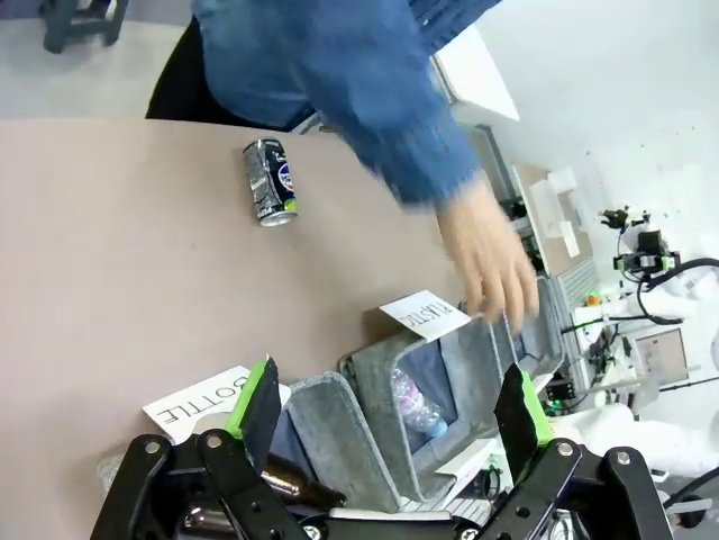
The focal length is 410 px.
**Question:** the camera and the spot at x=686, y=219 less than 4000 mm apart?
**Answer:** yes

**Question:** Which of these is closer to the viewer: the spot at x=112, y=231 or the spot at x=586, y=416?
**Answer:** the spot at x=112, y=231

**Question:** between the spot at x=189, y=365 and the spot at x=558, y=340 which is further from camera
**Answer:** the spot at x=558, y=340

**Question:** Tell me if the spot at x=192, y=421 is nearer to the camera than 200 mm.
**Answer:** no

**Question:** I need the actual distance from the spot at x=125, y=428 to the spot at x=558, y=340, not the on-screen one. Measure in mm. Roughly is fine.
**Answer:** roughly 936 mm

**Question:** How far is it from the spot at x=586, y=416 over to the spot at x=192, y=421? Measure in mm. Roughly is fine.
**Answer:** roughly 858 mm

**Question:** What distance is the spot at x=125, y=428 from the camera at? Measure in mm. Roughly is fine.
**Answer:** roughly 350 mm

